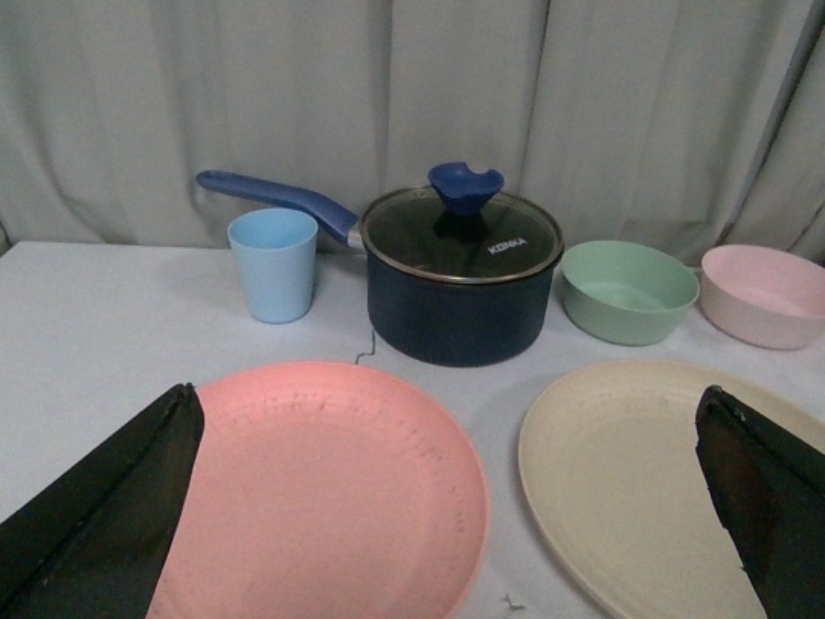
If the gripper moves 0.077 m in the direction it points, is it still short of the pink plate located at 321,490, or not? Return a boolean. Answer: True
Side of the pink plate located at 321,490 with respect to the end effector: left or right? Answer: Left
